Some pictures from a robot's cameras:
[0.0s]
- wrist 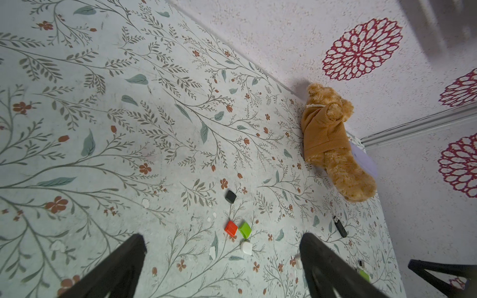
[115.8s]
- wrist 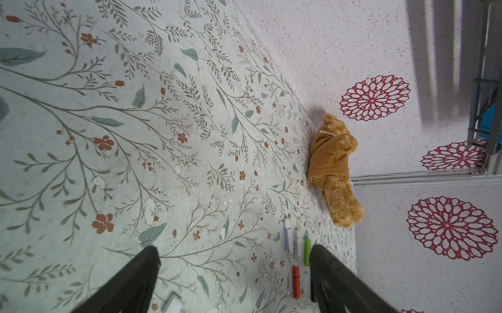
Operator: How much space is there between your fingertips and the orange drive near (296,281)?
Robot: 381 mm
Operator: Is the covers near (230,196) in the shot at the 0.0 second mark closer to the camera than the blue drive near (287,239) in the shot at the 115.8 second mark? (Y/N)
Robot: Y
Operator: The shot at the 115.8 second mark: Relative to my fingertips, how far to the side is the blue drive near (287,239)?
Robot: 107 mm to the right
